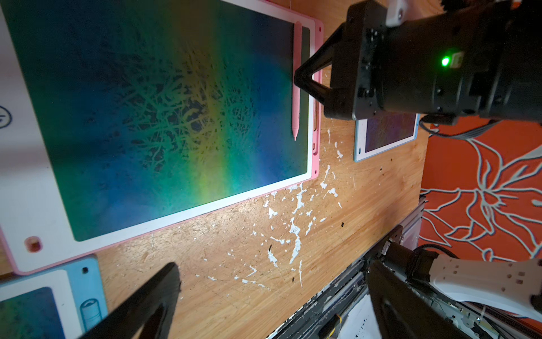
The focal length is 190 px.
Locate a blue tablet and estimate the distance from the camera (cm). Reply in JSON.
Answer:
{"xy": [74, 290], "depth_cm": 13.7}

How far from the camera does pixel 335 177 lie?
12.38 inches

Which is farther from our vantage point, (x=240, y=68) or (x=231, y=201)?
(x=231, y=201)

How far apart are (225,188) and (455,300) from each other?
0.467m

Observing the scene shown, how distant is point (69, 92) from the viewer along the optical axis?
11.9 centimetres

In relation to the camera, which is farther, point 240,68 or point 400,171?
point 400,171

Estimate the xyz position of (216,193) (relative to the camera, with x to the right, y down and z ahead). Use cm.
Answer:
(-5.7, 2.6, 19.1)

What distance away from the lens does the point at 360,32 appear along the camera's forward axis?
135 millimetres

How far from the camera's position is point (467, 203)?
59.1cm

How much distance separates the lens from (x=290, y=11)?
0.670 ft

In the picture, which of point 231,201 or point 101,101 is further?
point 231,201

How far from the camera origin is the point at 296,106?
0.768ft

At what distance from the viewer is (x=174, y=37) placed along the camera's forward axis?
14.7 cm

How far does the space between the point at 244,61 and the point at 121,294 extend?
220mm

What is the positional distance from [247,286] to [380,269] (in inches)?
8.00

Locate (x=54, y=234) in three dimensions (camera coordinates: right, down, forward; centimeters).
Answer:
(-14.6, 4.4, 12.6)

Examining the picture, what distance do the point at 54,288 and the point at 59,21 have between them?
0.530 feet

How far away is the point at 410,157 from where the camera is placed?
0.506 meters
